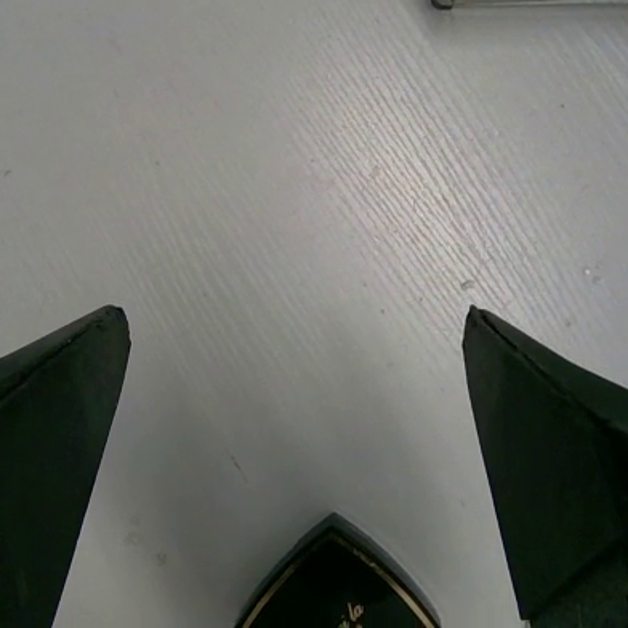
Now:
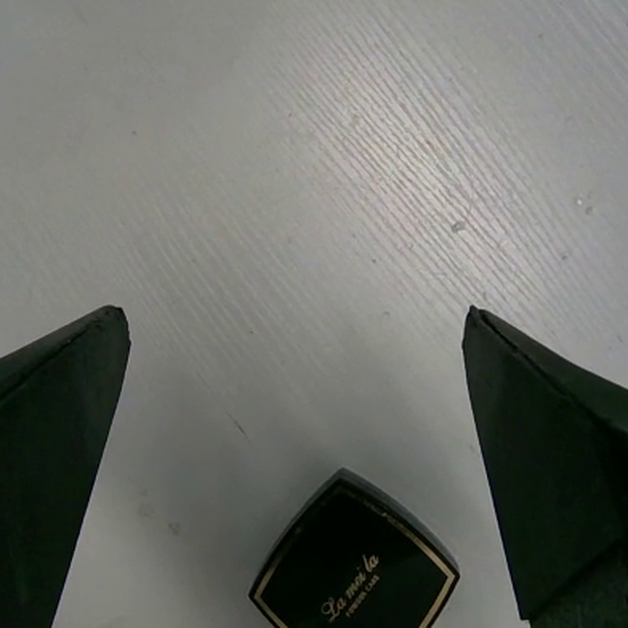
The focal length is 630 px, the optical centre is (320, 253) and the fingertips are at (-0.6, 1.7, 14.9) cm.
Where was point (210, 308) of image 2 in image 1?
[218, 344]
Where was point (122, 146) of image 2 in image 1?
[144, 176]
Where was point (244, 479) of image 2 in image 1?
[236, 515]
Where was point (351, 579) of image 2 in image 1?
[335, 626]
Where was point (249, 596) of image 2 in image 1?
out of view
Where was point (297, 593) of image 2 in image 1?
out of view
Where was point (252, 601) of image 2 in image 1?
out of view
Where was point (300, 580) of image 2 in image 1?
[285, 621]
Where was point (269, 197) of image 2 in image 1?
[285, 239]
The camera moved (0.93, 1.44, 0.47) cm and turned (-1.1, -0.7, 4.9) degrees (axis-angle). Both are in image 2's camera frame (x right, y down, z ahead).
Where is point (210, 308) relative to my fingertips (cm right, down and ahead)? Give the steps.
Match in image 1: (218, 344)
Lens distortion: small
Without the rotation = (218, 344) rotated by (1.1, 0.7, -4.9) degrees = (234, 340)
Parallax in y = 340 - 308 = 32 px
Pixels from centre = 340 - 253 = 87 px
Depth = (focal length × move down - pixels from centre × move ahead) / parallax = (630 × 1.44 - 87 × 0.47) / 32 = (907.2 - 40.89) / 32 = 866.31 / 32 = 27.1 cm
Right of the camera = (x - centre x) × depth / focal length = (210 - 320) × 27.1 / 630 = -4.7 cm
Down from the camera = (y - centre y) × depth / focal length = (308 - 253) × 27.1 / 630 = 2.4 cm
From the fingertips = (right, down, depth) - fingertips = (-4.7, 2.4, 27.1) - (-0.6, 1.7, 14.9) = (-4.1, 0.7, 12.2) cm
Between the fingers? no
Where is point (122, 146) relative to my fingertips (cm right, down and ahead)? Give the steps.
Match in image 1: (144, 176)
Lens distortion: small
Without the rotation = (144, 176) rotated by (1.1, 0.7, -4.9) degrees = (145, 179)
Parallax in y = 179 - 146 = 33 px
Pixels from centre = 179 - 253 = -74 px
Depth = (focal length × move down - pixels from centre × move ahead) / parallax = (630 × 1.44 - (-74) × 0.47) / 33 = (907.2 - (-34.78)) / 33 = 941.98 / 33 = 28.5 cm
Right of the camera = (x - centre x) × depth / focal length = (122 - 320) × 28.5 / 630 = -9.0 cm
Down from the camera = (y - centre y) × depth / focal length = (146 - 253) × 28.5 / 630 = -4.8 cm
From the fingertips = (right, down, depth) - fingertips = (-9.0, -4.8, 28.5) - (-0.6, 1.7, 14.9) = (-8.4, -6.5, 13.6) cm
Between the fingers? no
